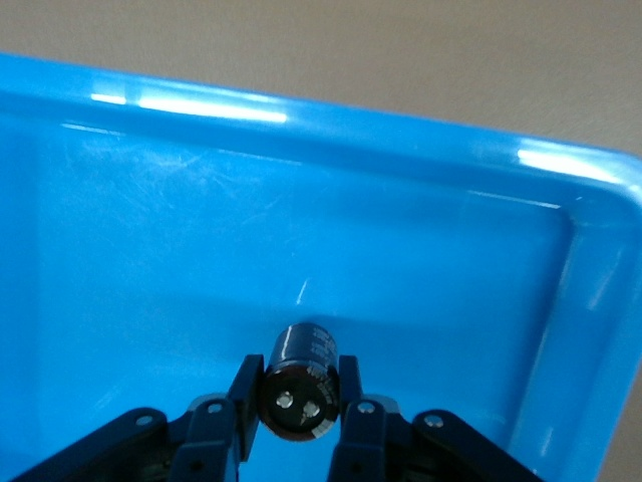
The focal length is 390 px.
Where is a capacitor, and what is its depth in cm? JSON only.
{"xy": [301, 387], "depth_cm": 14.2}
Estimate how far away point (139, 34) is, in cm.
17.1
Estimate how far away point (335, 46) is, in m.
0.168
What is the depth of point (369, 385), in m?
0.203
